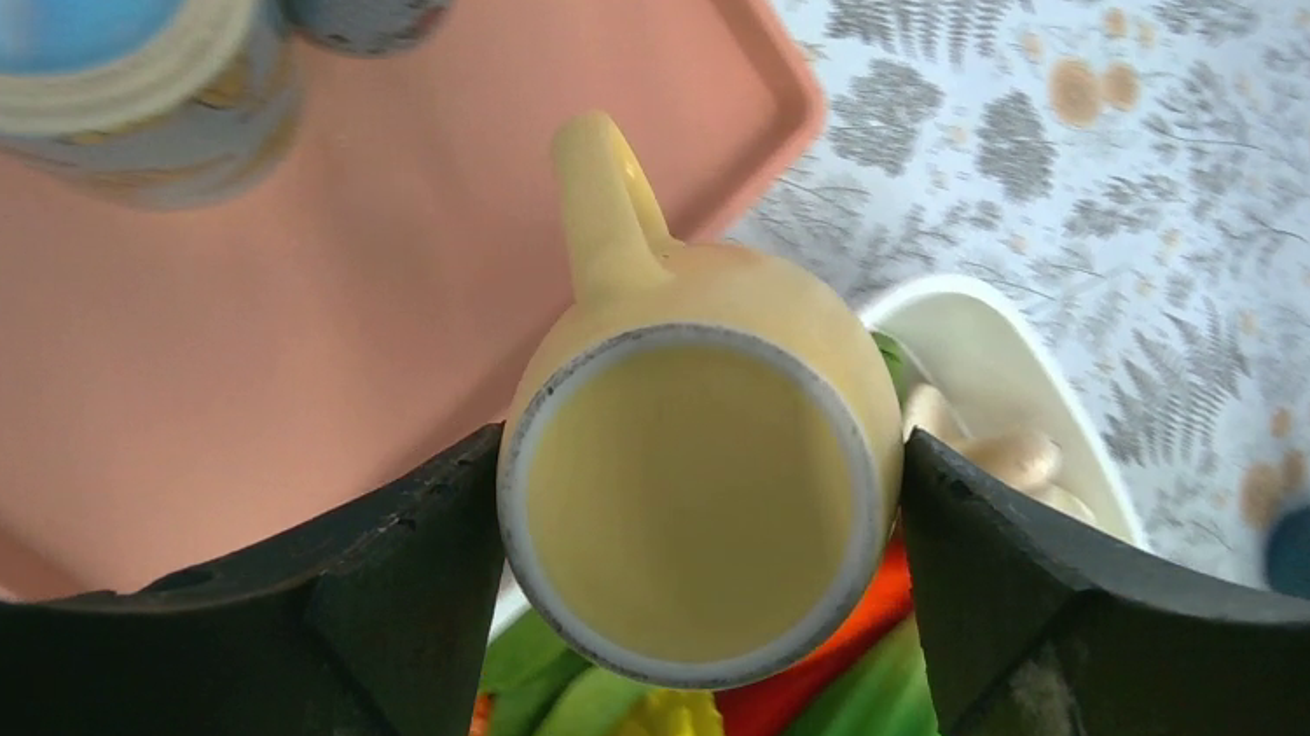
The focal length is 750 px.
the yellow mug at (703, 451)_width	6 centimetres
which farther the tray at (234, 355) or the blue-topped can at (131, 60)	the tray
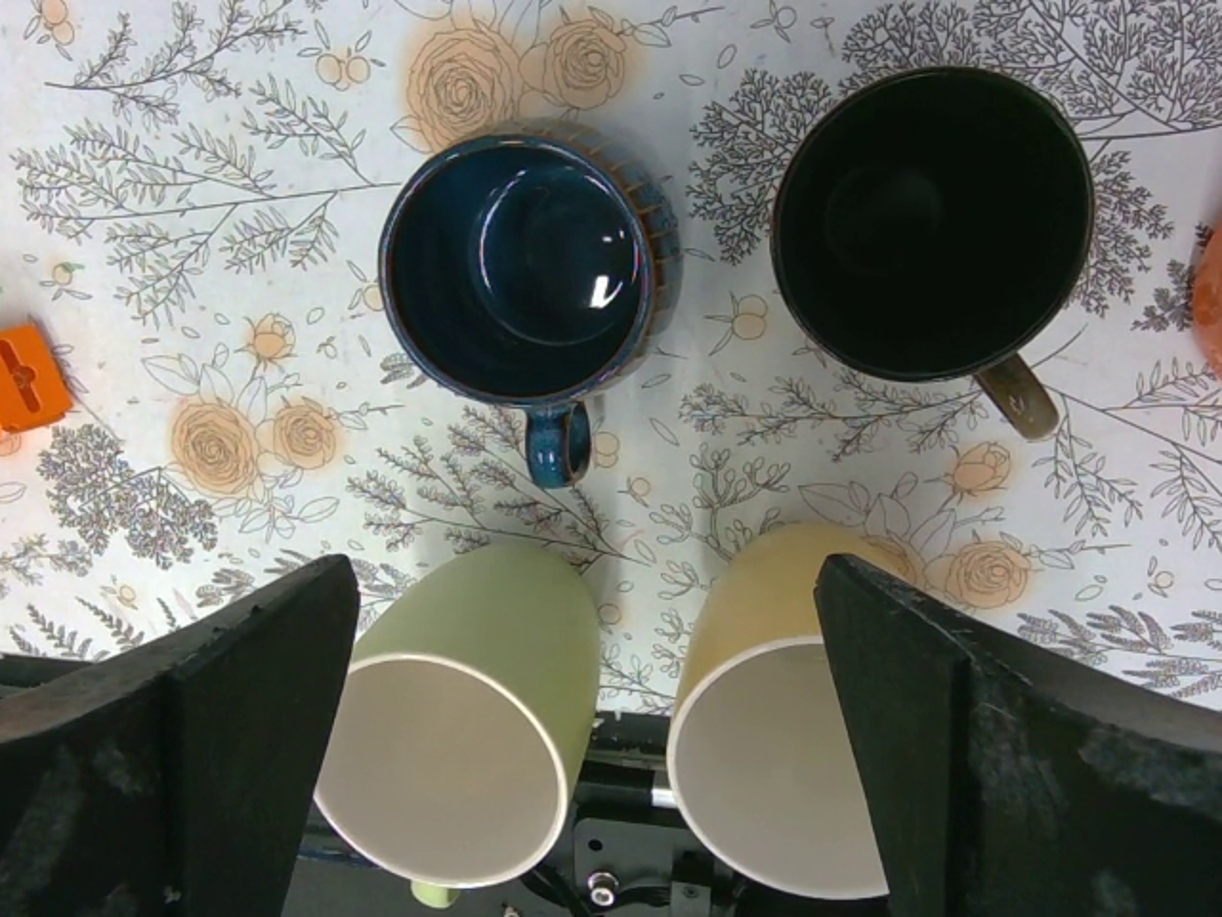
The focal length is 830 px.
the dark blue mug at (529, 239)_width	8 centimetres
